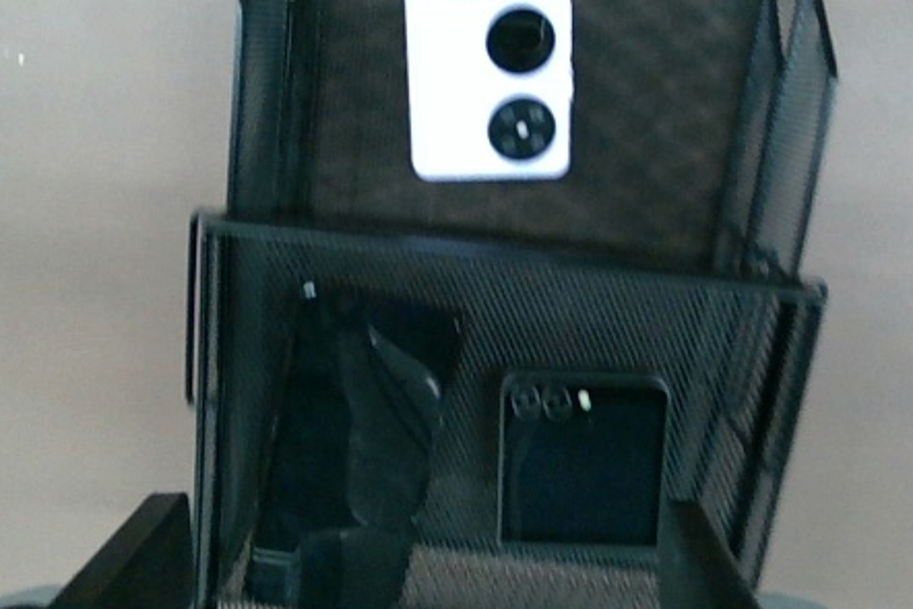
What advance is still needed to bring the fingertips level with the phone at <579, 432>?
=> Around 17.1 centimeters forward.
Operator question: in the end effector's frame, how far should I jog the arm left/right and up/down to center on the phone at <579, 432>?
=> You'd move 5.2 centimeters to the right and 4.7 centimeters down.
